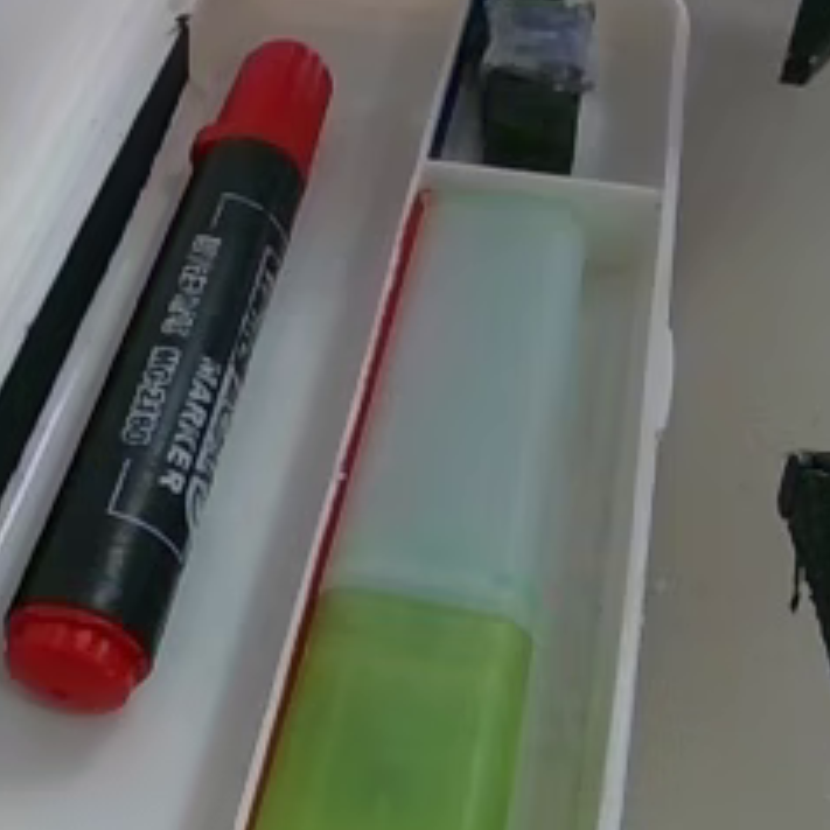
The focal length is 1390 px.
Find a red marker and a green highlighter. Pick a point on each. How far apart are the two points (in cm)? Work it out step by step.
Red marker: at (169, 376), depth ≈ 19.0 cm
Green highlighter: at (429, 614), depth ≈ 17.3 cm
Difference across the image ≈ 4.5 cm
Depth difference = 19.0 − 17.3 = 1.7 cm
Distance = √(difference across the image² + depth difference²) = √(4.5² + 1.7²) = 4.8 cm
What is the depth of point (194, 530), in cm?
18.9
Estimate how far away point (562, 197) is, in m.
0.218
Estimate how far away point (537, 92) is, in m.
0.231
